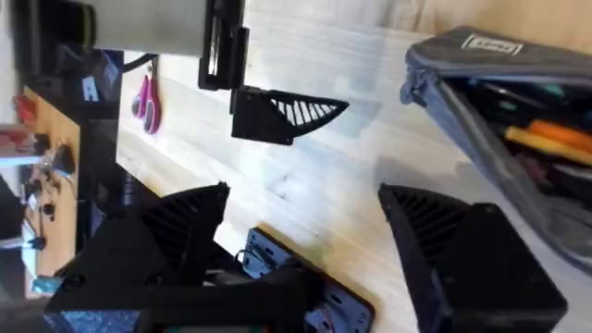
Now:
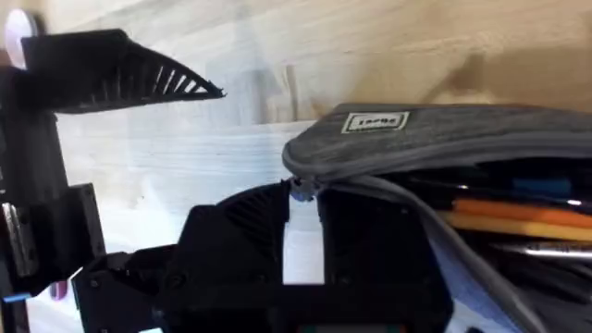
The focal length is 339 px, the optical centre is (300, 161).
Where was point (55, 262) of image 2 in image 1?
[227, 75]
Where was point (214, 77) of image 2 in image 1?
out of view
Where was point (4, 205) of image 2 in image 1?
[215, 22]
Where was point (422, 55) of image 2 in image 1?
[551, 0]
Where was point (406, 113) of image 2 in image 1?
[520, 44]
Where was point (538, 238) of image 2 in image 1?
[584, 163]
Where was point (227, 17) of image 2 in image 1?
out of view
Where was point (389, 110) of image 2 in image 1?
[506, 39]
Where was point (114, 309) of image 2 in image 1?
[256, 122]
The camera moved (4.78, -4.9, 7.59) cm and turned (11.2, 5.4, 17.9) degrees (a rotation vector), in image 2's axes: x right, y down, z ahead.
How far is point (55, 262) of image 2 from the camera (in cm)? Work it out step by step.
Match in image 1: (227, 75)
Lens distortion: small
Corrected for the turn = (227, 75) rotated by (-11.2, -5.4, -17.9) degrees = (182, 172)
Parallax in x = 182 - 55 = 127 px
Pixels from centre = 182 - 300 = -118 px
Depth = (focal length * move right - pixels from centre * move ahead) / parallax = (339 * 4.78 - (-118) * 7.59) / 127 = (1620.42 - (-895.62)) / 127 = 2516.04 / 127 = 19.8 cm
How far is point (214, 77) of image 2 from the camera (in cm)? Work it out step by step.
Match in image 1: out of view, so can't triangulate
Depth by eye: about 31.9 cm
